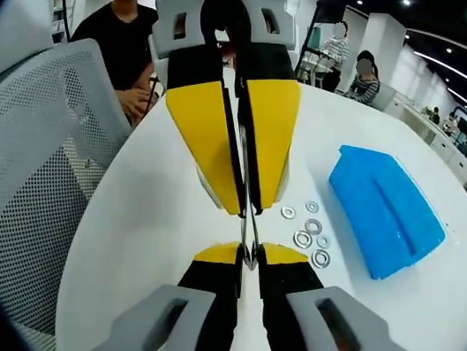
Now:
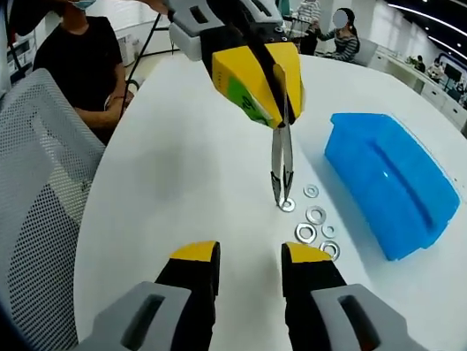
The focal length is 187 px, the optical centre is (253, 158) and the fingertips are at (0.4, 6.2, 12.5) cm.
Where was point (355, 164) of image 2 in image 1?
[354, 191]
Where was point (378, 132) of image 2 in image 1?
[379, 168]
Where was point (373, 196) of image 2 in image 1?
[366, 220]
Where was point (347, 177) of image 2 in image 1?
[345, 201]
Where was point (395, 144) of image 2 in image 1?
[392, 182]
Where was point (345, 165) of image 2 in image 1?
[345, 191]
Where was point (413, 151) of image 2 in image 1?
[408, 190]
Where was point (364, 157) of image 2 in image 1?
[362, 187]
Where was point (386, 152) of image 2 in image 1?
[383, 188]
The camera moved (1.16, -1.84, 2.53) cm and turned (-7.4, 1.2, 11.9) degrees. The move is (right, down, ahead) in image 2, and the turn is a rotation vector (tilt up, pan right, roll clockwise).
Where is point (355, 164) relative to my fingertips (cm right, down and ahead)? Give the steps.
Match in image 1: (354, 191)
Lens distortion: large, but it mostly cancels out here
Without the rotation = (354, 191) rotated by (7.4, -1.2, -11.9) degrees = (350, 146)
Parallax in y = 146 - 164 = -18 px
Pixels from centre = 146 - 158 = -12 px
Depth = (focal length × move down - pixels from centre × move ahead) / parallax = (187 × (-1.84) - (-12) × 2.53) / (-18) = (-344.08 - (-30.36)) / (-18) = -313.72 / (-18) = 17.4 cm
Right of the camera ≈ 10.6 cm
Down from the camera ≈ 0.6 cm
Offset = (right, down, depth) - fingertips = (10.6, 0.6, 17.4) - (0.4, 6.2, 12.5) = (10.2, -5.6, 4.9) cm
Between the fingers? no
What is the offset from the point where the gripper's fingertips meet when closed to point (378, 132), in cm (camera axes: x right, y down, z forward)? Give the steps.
Match in image 1: (379, 168)
Lens distortion: too large to triangulate
Depth by eye ≈ 22.6 cm
Right of the camera ≈ 18.2 cm
Down from the camera ≈ -3.9 cm
Offset = (right, down, depth) - fingertips = (18.2, -3.9, 22.6) - (0.4, 6.2, 12.5) = (17.8, -10.1, 10.1) cm
Between the fingers? no
